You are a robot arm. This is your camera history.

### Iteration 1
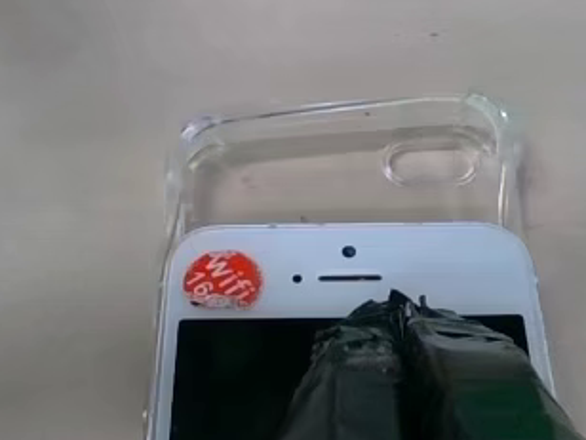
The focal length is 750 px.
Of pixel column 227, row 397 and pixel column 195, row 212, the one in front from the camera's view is pixel column 227, row 397.
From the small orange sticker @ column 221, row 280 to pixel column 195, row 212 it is 18 mm.
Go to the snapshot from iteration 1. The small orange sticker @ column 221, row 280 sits 110 mm from the camera.
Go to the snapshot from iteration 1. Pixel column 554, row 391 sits 101 mm from the camera.

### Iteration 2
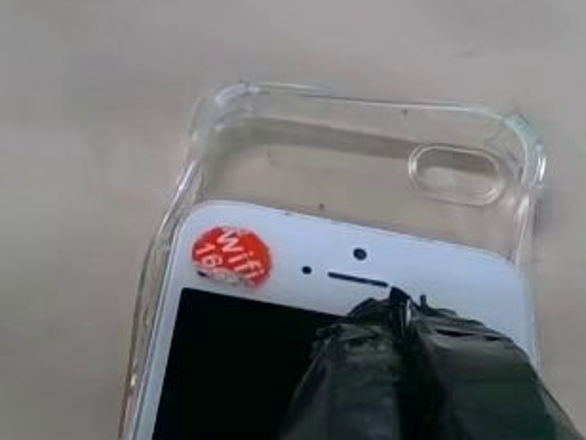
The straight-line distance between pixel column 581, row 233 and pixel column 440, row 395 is 66 mm.
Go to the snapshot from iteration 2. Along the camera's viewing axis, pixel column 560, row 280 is 118 mm out.
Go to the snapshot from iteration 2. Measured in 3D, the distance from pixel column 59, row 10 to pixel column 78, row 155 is 26 mm.
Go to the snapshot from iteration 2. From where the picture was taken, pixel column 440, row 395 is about 68 mm away.
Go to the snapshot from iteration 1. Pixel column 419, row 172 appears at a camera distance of 126 mm.
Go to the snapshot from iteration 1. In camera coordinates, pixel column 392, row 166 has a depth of 127 mm.
